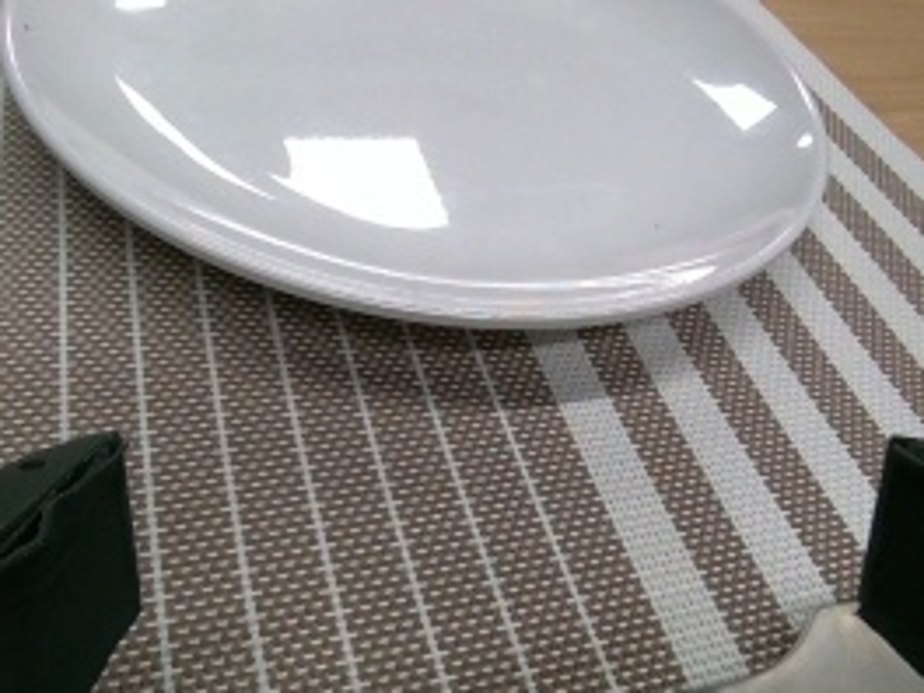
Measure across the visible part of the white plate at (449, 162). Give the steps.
Physical size ≈ 16.8 cm
Edge pixels: (64, 164), (824, 164)
Size in the image = 824 - 64 = 760 px
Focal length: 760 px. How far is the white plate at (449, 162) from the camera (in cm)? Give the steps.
Depth = focal length · physical size / size in the image = 760 · 16.8 / 760 = 16.8 cm
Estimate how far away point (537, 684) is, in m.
0.115
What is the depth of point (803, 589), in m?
0.132
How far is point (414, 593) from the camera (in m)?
0.120
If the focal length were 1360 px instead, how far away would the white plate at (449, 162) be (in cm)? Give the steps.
Depth = focal length · physical size / size in the image = 1360 · 16.8 / 760 = 30.1 cm
